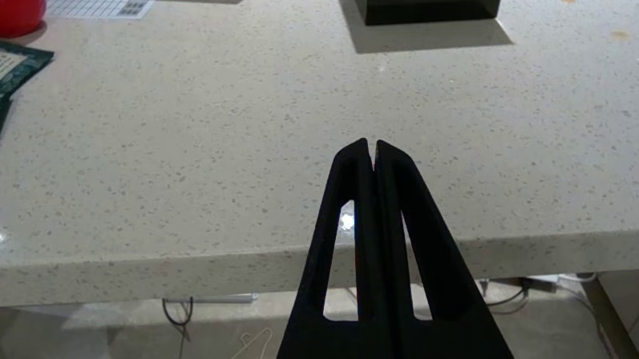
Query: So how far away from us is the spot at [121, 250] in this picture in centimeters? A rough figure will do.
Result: 29 cm
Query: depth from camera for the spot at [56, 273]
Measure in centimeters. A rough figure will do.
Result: 29 cm
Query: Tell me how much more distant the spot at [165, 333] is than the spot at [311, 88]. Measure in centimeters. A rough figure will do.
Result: 83 cm
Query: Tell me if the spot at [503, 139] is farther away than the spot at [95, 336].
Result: No
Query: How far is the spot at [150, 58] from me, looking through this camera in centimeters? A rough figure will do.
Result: 46 cm
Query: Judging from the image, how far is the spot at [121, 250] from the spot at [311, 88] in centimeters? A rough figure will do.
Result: 20 cm
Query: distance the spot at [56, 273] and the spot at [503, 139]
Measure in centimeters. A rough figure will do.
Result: 30 cm
